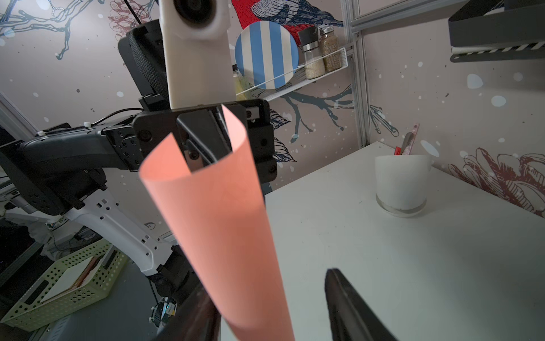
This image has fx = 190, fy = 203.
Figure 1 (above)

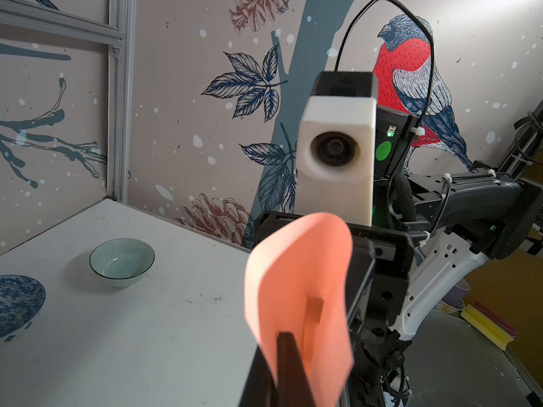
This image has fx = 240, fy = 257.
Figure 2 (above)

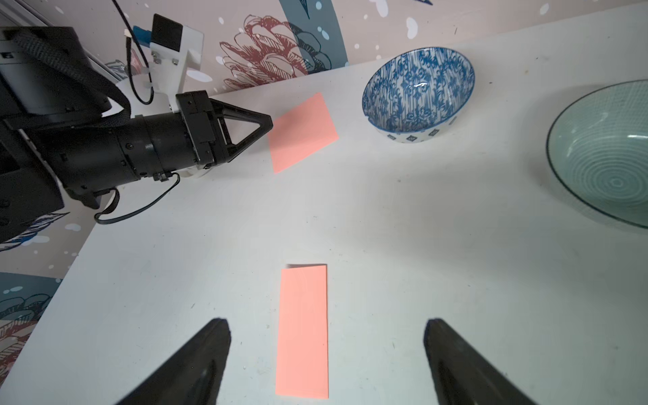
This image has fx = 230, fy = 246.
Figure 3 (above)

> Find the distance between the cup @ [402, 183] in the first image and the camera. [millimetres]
Approx. 439 mm
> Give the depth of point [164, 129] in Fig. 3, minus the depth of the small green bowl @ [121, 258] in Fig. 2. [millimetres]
-327 mm
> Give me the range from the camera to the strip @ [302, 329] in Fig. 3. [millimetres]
Approx. 256 mm
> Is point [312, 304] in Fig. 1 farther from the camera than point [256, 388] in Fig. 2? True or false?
True
